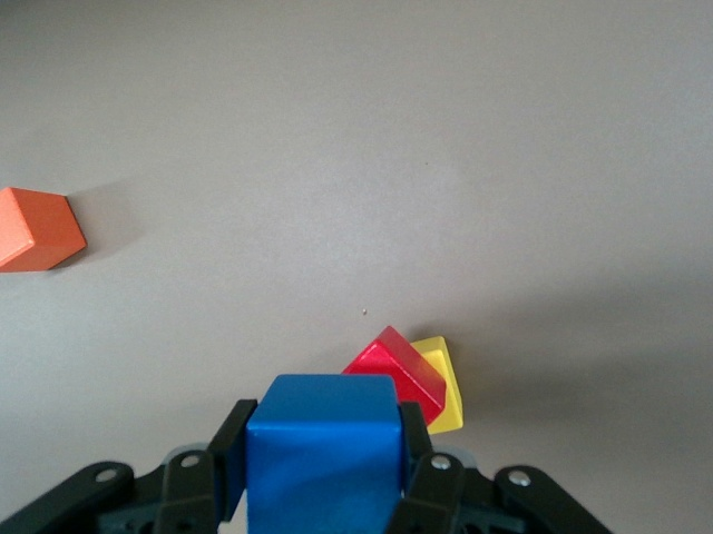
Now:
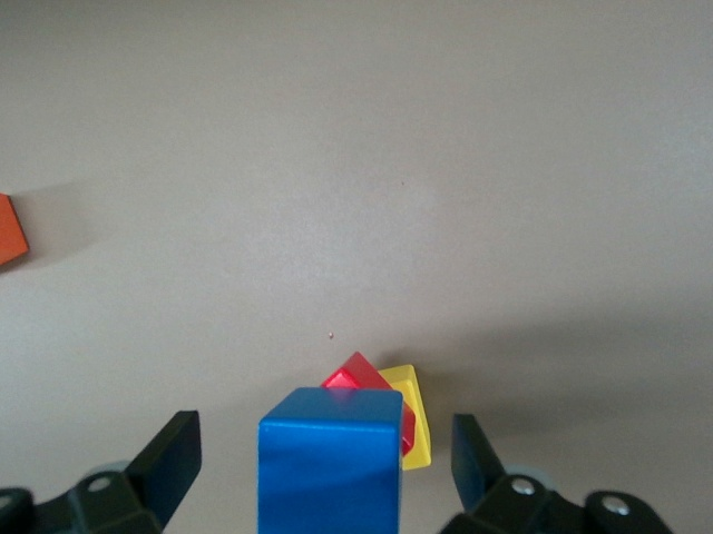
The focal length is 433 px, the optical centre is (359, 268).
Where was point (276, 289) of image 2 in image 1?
[312, 270]
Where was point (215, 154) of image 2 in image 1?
[248, 146]
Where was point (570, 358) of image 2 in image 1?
[596, 324]
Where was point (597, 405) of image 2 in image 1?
[624, 368]
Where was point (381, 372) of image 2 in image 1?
[413, 344]
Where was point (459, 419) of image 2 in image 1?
on the gripper
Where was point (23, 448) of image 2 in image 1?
[97, 421]
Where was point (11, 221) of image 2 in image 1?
[70, 220]
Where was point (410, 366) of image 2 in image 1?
[441, 337]
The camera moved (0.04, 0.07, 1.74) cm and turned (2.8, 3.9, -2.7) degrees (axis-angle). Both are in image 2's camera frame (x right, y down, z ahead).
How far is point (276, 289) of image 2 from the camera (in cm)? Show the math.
Match in image 1: (312, 270)
Lens distortion: small
Corrected for the turn = (312, 270) rotated by (-2.8, -3.9, 2.7) degrees = (281, 288)
Parallax in x = 281 - 276 = 5 px, too small to triangulate
Depth by eye ≈ 30.0 cm
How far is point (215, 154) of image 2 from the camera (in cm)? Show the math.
Match in image 1: (248, 146)
Lens distortion: small
Corrected for the turn = (248, 146) rotated by (-2.8, -3.9, 2.7) degrees = (223, 161)
Parallax in x = 223 - 215 = 8 px, too small to triangulate
Depth by eye ≈ 30.9 cm
